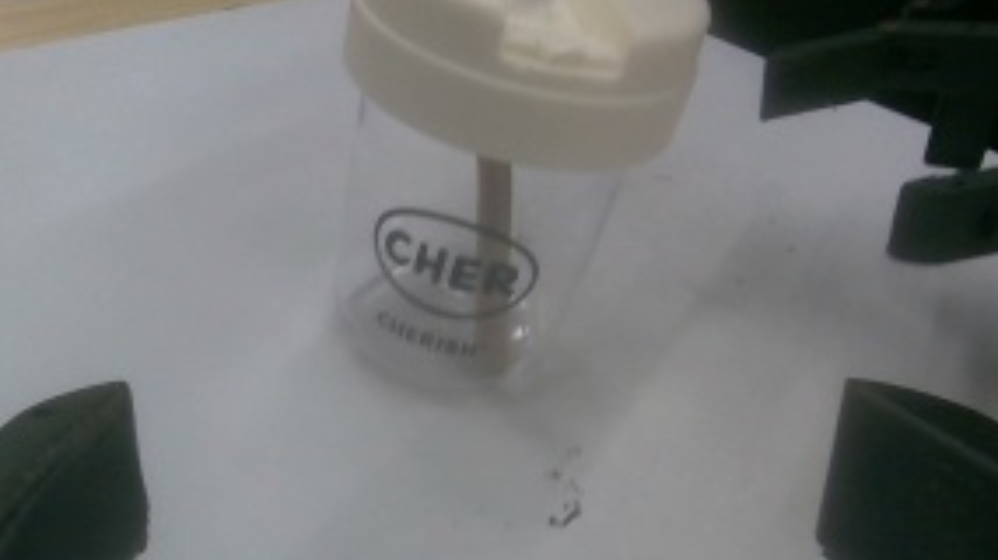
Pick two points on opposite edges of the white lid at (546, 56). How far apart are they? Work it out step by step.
Physical size ≈ 7.6 cm
Endpoints: (348, 56), (695, 56)
Apparent size = 695 - 348 = 347 px
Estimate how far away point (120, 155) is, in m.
0.293
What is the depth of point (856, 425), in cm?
8.5
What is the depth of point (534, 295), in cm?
20.5
